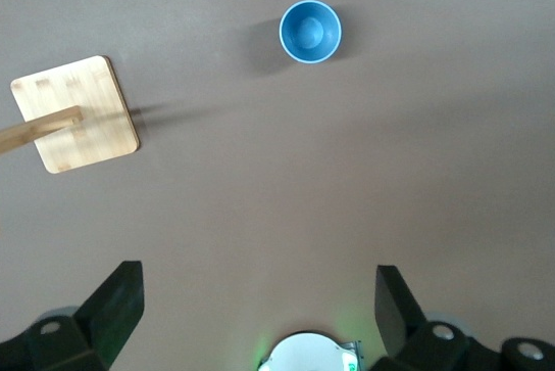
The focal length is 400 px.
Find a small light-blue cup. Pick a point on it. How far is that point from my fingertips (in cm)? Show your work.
Where the fingertips would meet: pixel (259, 287), depth: about 16.4 cm
Small light-blue cup: pixel (309, 26), depth: about 59.3 cm
Forward = object depth - fingertip depth = 59.3 - 16.4 = 42.9 cm
Right of the fingertips: about 4.8 cm
Down from the fingertips: about -22.9 cm
Straight-line distance = sqrt(forward^2 + right^2 + down^2) = sqrt(42.9^2 + 4.8^2 + (-22.9)^2) = 48.9 cm
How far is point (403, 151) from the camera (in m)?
0.657
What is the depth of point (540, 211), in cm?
68.4
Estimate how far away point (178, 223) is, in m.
0.685
